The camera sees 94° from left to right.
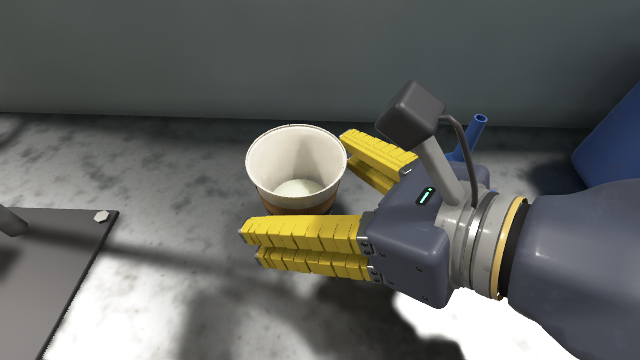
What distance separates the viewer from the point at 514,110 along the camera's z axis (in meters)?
0.444

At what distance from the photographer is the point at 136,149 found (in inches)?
16.82

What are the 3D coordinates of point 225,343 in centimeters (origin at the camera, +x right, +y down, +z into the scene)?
(-8.6, 14.9, 27.1)

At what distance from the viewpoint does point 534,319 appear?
5.79 inches

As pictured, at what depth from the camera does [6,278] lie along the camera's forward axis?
0.301 meters

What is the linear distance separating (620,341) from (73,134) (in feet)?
1.975

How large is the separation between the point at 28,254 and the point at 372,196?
0.386 metres

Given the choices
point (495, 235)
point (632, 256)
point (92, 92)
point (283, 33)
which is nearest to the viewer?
point (632, 256)

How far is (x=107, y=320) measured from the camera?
282mm

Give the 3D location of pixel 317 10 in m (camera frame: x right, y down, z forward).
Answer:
(-0.003, -0.196, 0.345)

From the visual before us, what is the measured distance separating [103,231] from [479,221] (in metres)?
0.375

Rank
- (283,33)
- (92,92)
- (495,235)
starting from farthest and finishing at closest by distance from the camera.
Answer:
(92,92)
(283,33)
(495,235)

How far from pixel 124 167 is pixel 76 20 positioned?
0.605 feet

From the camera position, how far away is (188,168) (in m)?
0.405

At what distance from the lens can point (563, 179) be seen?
40.1 cm

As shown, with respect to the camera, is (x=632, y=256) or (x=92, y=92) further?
(x=92, y=92)

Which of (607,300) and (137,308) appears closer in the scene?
(607,300)

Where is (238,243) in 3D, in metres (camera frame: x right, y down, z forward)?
(-0.091, 0.071, 0.335)

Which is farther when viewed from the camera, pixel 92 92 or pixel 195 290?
pixel 92 92

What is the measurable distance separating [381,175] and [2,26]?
498 millimetres

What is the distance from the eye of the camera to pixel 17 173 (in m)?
0.396

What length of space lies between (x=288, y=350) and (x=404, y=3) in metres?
0.380

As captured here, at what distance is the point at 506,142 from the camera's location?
44.6cm
